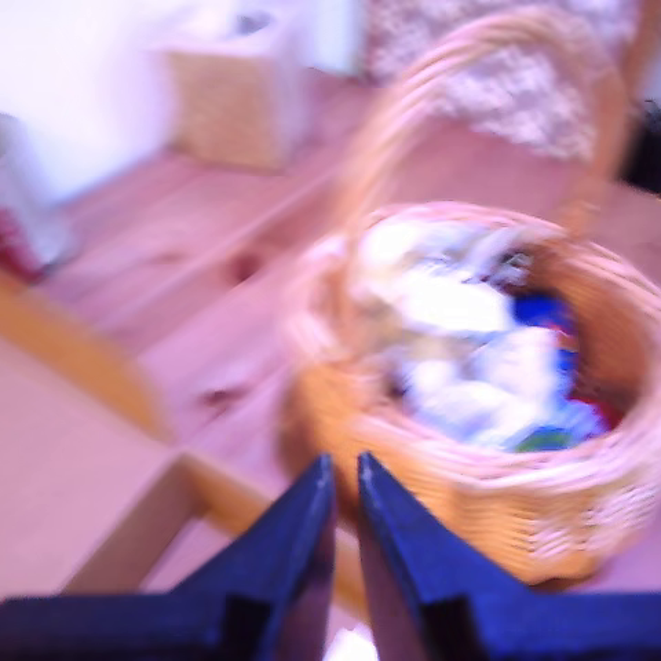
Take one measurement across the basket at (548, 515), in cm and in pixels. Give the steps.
True size: about 19.4 cm
Opposite edges: (298, 367), (632, 268)
Apparent size = sqrt((632 - 298)^2 + (367 - 268)^2) = 348 px
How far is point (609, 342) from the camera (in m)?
0.378
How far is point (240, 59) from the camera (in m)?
0.583
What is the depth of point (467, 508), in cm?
31.4
